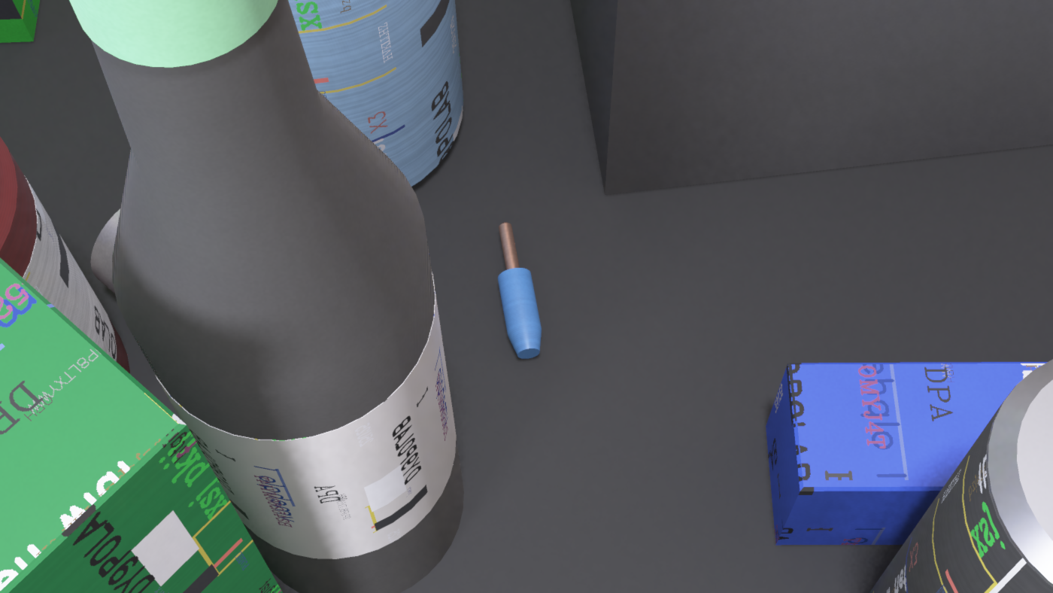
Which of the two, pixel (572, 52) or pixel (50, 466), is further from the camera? Pixel (572, 52).
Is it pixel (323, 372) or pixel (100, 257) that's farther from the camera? Pixel (100, 257).
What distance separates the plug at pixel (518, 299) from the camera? Approximately 41.0 cm.
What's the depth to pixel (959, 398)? Approximately 35.7 cm.
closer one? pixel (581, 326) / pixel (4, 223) Pixel (4, 223).
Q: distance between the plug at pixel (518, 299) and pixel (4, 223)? Approximately 14.8 cm.
